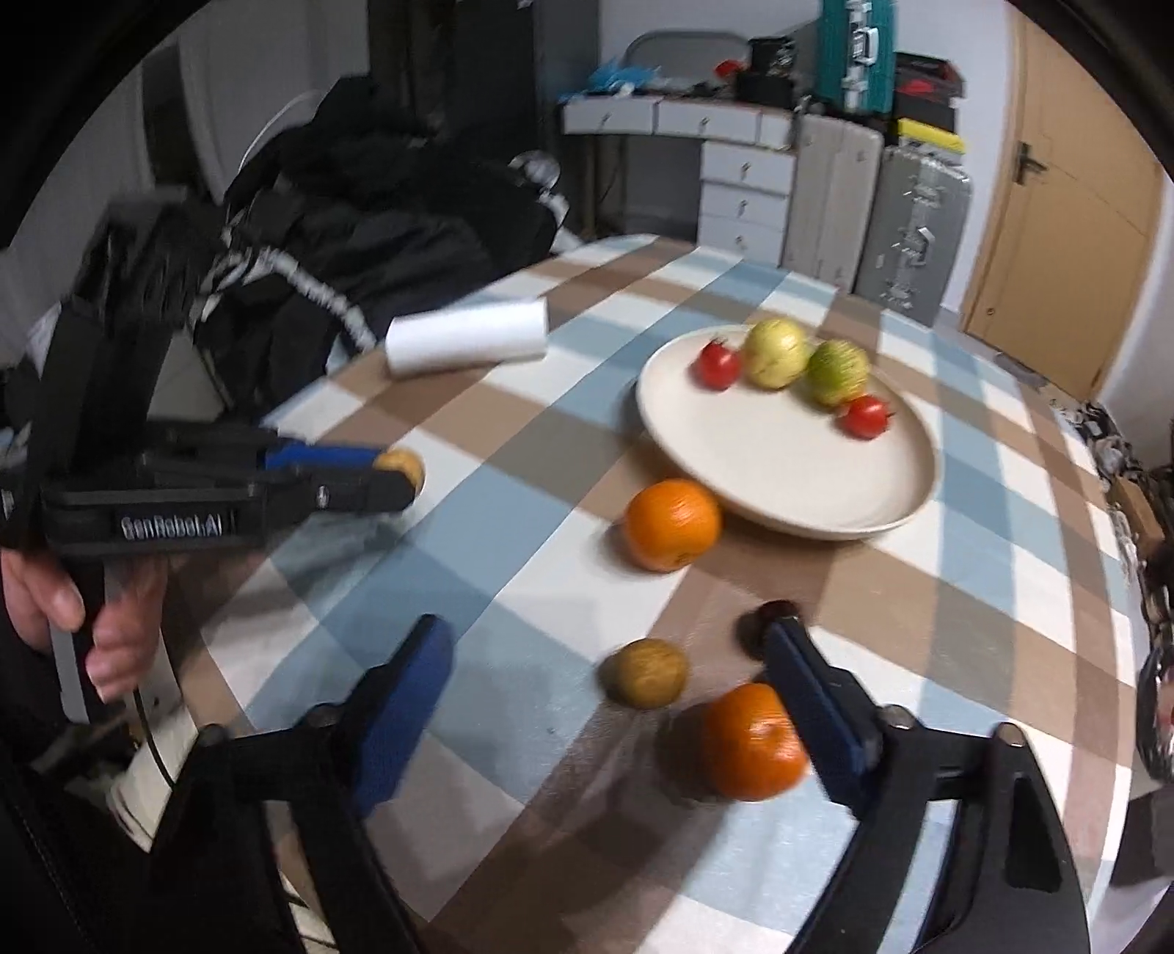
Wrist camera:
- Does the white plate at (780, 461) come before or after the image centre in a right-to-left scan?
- before
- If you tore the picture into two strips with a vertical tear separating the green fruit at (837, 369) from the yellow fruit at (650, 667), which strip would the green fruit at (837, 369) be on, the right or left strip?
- right
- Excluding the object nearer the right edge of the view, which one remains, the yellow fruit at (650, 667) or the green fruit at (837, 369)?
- the yellow fruit
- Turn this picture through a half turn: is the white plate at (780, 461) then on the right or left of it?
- left
